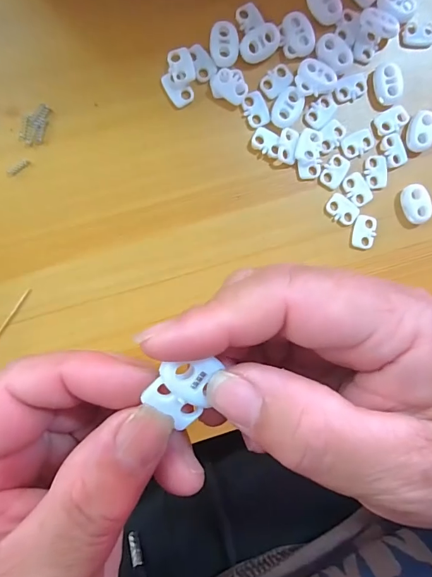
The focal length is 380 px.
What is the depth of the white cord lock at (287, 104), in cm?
20.6
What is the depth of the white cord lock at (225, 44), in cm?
20.2
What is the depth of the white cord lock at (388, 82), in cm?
21.1
